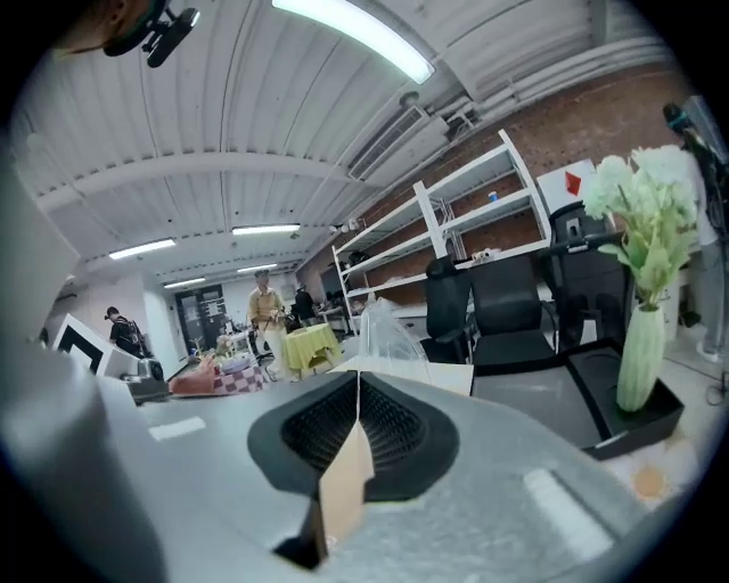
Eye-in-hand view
The camera is separated from pixel (351, 169) by 2.3 m.
Measured from the camera, pixel (243, 261) is 4.5 m away.
In this image, the depth of pixel (351, 255) is roughly 3.0 m.
Seen from the camera, of pixel (320, 205) and pixel (456, 145) the further one is pixel (320, 205).
The distance between the lens and pixel (401, 214) is 2.1 m.
From the lens, pixel (203, 243) is about 2.8 m away.
